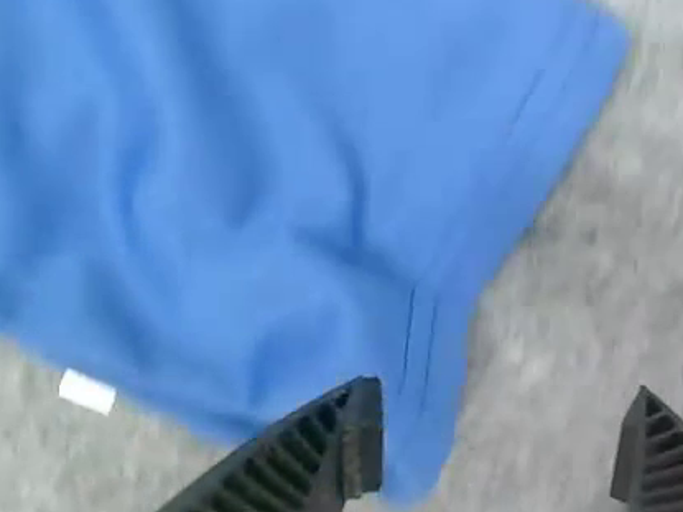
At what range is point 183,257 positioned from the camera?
213 millimetres

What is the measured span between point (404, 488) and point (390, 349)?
0.143ft

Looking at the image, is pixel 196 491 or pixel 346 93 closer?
pixel 196 491

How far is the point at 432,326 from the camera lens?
217 mm

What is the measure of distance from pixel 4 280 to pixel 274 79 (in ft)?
0.291

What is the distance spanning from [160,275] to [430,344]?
79mm

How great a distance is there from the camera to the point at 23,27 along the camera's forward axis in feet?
0.667

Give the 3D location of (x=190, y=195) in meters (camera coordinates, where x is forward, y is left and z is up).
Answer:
(0.211, 0.041, 0.017)

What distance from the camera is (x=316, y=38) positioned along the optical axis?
0.206m

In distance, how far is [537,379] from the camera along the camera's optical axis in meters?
0.220

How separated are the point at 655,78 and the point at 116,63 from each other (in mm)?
149

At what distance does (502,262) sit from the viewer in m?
0.215

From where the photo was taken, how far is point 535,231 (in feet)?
0.702

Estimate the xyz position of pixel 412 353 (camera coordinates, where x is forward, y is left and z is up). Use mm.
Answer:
(218, -21, -29)

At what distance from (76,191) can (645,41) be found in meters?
0.164

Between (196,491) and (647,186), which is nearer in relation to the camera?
(196,491)

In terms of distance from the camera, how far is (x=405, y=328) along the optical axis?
0.217 meters

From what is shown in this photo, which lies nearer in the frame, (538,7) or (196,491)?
(196,491)

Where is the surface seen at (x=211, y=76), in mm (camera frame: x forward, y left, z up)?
(206, 34, 48)

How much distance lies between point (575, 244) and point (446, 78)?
6.1cm

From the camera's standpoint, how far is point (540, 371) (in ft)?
0.721
